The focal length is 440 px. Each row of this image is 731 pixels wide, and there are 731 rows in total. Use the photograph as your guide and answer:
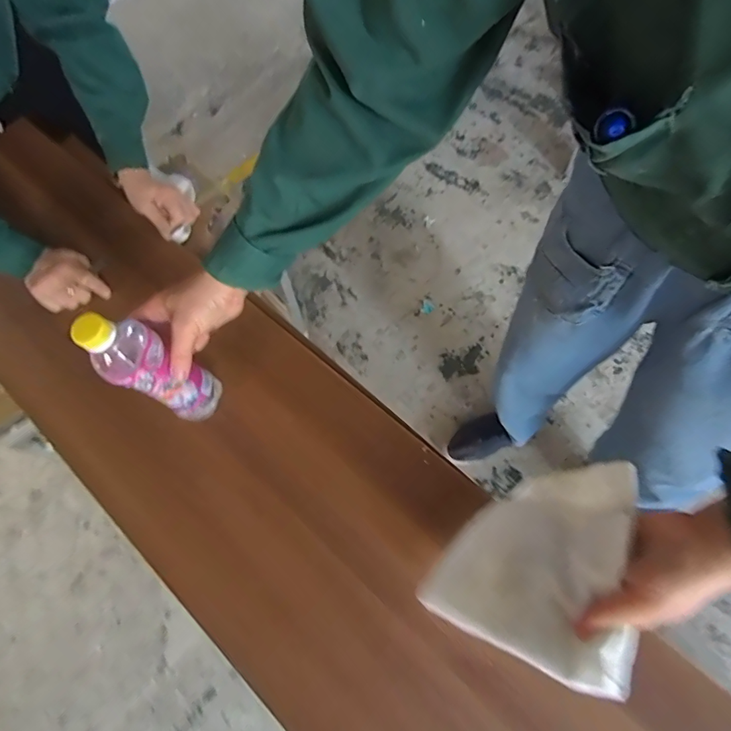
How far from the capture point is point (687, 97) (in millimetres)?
213

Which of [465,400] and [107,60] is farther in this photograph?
[465,400]

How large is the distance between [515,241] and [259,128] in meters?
1.096

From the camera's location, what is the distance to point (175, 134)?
171.9cm

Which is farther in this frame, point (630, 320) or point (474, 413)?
point (474, 413)

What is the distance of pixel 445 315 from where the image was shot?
1.338 m

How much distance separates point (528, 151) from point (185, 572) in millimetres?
1641

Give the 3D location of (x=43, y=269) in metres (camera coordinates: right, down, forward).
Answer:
(-0.453, -0.135, 0.621)

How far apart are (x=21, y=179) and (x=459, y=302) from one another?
1.079 metres

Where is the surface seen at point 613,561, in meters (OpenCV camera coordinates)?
(0.198, 0.156, 0.353)

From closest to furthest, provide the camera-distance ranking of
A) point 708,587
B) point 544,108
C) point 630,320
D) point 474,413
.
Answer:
1. point 708,587
2. point 630,320
3. point 474,413
4. point 544,108

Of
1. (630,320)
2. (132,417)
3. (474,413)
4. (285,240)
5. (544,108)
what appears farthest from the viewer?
(544,108)

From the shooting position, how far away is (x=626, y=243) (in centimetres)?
46.2

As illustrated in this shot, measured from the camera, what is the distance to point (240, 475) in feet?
2.111

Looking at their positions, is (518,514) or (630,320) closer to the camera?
(518,514)

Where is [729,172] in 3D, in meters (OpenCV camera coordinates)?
(0.198, -0.105, 0.240)

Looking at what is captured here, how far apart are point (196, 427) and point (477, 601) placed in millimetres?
431

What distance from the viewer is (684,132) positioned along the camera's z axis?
23.4cm

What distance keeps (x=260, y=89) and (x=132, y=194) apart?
1434mm

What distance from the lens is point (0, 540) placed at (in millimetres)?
1094

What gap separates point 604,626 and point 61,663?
1203 mm

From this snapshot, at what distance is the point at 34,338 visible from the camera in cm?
66.8

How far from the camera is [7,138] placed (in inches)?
32.01
